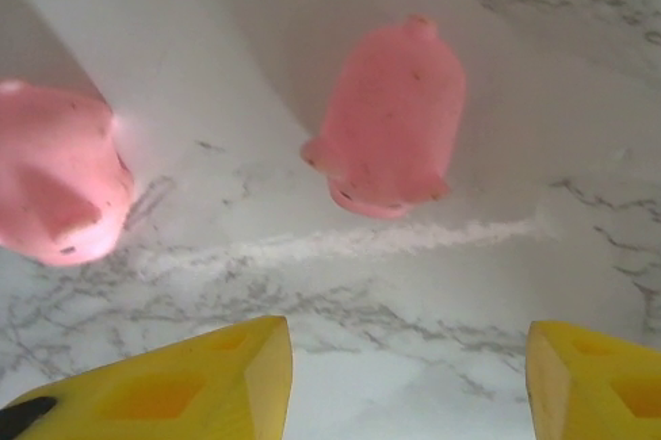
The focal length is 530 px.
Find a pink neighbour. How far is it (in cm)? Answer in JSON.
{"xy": [41, 171], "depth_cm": 12.2}
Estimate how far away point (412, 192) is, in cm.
12.0
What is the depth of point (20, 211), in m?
0.122
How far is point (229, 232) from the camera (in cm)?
14.7
